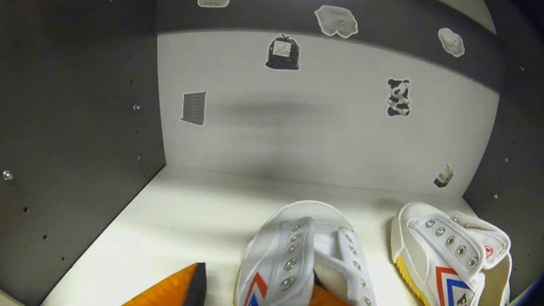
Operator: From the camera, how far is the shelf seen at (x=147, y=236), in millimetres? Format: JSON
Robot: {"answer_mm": 179}
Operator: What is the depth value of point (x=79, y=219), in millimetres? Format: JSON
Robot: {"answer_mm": 133}
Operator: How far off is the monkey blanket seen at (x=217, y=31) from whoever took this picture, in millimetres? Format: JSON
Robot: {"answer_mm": null}
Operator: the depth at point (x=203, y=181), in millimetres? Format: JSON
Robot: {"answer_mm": 285}
